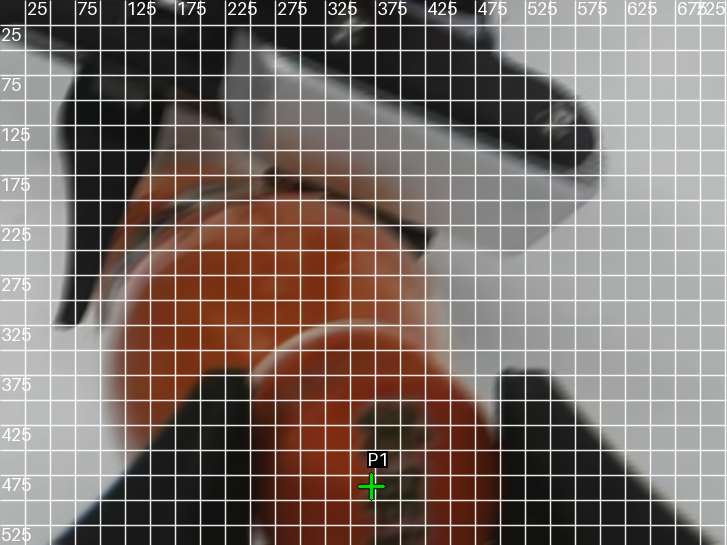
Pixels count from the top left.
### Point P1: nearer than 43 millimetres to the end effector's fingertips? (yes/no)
yes

